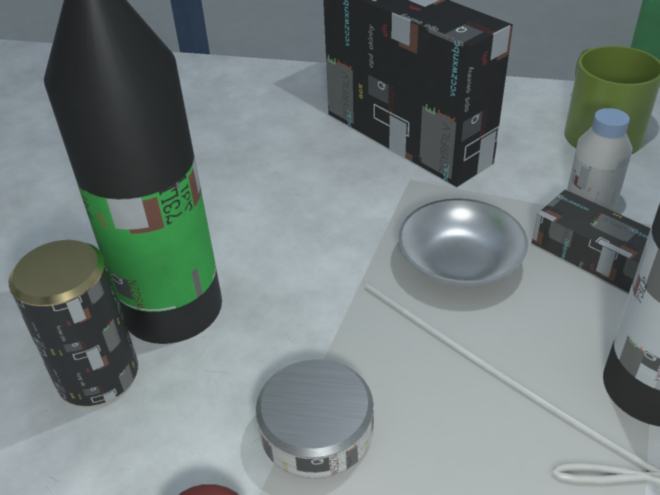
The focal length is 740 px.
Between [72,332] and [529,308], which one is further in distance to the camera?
[529,308]

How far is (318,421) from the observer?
0.515m

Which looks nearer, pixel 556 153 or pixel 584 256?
pixel 584 256

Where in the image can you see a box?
(419,79)

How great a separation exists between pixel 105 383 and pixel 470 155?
418 millimetres

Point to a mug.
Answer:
[613,94]

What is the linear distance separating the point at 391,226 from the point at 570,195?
171 millimetres

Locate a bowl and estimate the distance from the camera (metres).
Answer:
[463, 242], 0.694 metres

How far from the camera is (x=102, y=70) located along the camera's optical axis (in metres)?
0.460

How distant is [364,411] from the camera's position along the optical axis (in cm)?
52.0

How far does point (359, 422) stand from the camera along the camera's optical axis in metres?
0.513

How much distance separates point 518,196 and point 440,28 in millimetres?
188

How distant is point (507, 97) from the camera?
893 mm

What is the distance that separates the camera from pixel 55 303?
494 millimetres

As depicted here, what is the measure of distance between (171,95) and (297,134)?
363mm

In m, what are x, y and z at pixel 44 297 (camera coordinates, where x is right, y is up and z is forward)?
(-0.192, -0.034, 0.494)

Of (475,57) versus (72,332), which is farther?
(475,57)

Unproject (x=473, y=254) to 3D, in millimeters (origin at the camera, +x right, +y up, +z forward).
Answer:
(133, -7, 682)

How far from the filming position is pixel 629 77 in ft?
2.651

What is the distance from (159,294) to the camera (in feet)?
1.905

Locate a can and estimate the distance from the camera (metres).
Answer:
(315, 418), 0.517 metres
